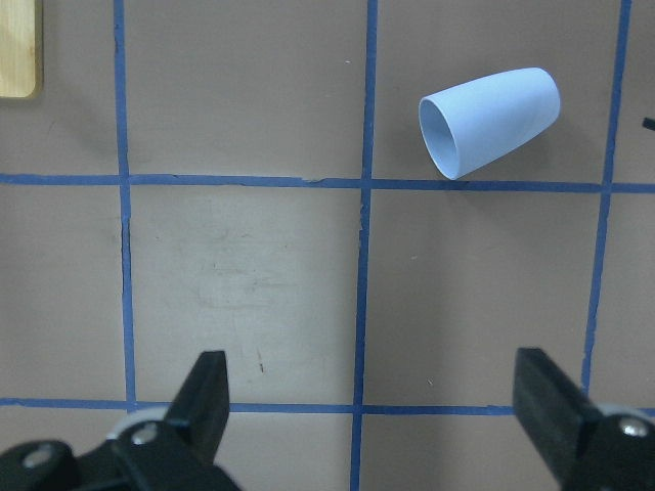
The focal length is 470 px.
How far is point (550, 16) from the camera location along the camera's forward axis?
1.494 ft

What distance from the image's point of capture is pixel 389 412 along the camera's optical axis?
0.488 metres

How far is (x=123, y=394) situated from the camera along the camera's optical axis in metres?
0.465

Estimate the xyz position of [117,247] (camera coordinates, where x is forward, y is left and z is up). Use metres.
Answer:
(0.450, 0.204, -0.002)

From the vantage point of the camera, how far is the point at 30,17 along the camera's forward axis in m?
0.422

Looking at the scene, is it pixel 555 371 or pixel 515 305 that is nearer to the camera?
pixel 555 371

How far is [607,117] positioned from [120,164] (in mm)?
479

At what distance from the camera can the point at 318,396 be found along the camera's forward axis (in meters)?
0.480

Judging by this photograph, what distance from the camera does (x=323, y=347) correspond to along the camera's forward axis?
0.475m

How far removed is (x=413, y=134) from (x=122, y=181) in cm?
28.0

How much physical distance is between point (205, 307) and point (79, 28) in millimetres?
279

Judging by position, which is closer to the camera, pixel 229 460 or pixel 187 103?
pixel 187 103

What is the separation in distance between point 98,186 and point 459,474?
46.4 centimetres

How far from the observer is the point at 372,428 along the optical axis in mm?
488

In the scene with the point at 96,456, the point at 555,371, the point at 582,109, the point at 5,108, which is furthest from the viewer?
the point at 582,109

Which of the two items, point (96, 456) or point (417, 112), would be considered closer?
point (96, 456)

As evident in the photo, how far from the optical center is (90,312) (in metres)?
0.454

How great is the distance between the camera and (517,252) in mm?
479

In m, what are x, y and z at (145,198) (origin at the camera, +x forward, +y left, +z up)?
(0.446, 0.176, 0.043)

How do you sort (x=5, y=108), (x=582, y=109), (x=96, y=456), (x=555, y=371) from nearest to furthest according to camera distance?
(x=96, y=456), (x=555, y=371), (x=5, y=108), (x=582, y=109)

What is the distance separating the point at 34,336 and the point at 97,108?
0.225m

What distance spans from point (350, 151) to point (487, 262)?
6.97 inches

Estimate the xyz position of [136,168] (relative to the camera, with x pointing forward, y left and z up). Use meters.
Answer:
(0.443, 0.183, 0.072)
